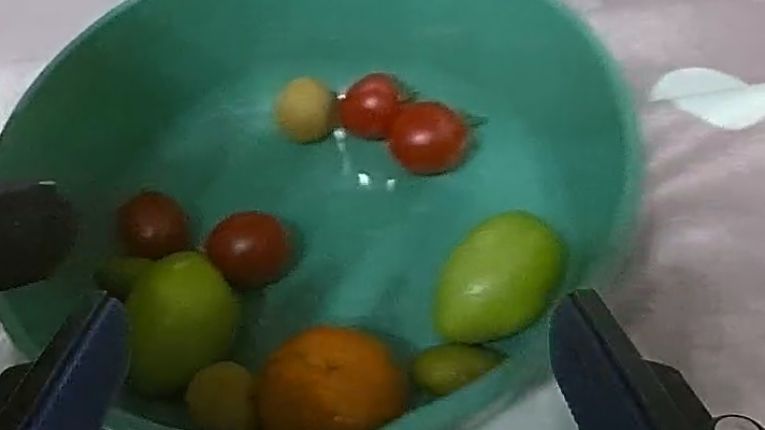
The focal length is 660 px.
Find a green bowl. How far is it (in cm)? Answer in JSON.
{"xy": [172, 82], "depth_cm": 28.1}
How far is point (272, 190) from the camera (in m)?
0.278
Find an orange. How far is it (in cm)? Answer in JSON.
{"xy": [333, 383], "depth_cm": 17.7}
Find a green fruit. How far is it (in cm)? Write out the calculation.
Pixel: (500, 281)
Edges: (469, 342), (531, 214)
Apparent span = √((531 − 469)² + (342 − 214)²) = 142 px
Real span ≈ 4.7 cm
Distance from the camera = focal length × real span ÷ apparent span = 660 × 4.7 ÷ 142 = 21.8 cm
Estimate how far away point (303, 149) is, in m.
0.292
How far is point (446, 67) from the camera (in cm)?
27.4
